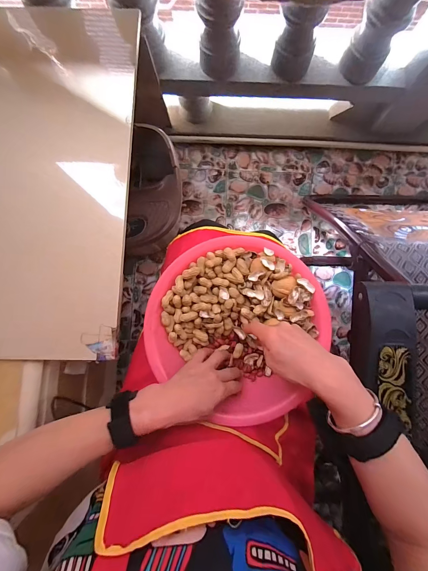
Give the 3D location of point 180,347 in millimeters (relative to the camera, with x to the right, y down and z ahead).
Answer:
(-53, 102, 436)

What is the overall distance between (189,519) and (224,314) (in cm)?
24.1

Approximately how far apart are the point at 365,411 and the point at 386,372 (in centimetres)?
7.4

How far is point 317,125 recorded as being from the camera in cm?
87.1

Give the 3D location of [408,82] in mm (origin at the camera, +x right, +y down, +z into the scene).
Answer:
(539, -560, 655)

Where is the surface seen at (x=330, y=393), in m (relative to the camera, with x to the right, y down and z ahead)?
(0.120, 0.110, 0.261)

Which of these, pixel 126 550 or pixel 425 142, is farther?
pixel 425 142

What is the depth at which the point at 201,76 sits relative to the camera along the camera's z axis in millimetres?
719

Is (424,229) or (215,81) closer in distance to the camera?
(424,229)

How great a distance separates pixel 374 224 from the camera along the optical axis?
56.0cm

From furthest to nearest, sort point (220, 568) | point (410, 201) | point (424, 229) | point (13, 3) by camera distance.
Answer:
point (410, 201), point (13, 3), point (424, 229), point (220, 568)

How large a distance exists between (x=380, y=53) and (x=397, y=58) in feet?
0.511

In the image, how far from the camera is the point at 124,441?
11.85 inches

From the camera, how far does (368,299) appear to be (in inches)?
12.26

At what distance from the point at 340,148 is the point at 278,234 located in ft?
1.332

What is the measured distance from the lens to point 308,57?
64.5 cm

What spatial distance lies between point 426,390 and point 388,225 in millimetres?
345

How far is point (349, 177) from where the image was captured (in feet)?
2.876

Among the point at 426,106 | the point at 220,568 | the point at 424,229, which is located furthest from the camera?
the point at 426,106

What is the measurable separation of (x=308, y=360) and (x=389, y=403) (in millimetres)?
121

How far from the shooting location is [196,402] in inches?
12.98

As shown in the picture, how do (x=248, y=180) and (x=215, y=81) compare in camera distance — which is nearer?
(x=215, y=81)

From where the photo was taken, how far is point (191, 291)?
41.2cm
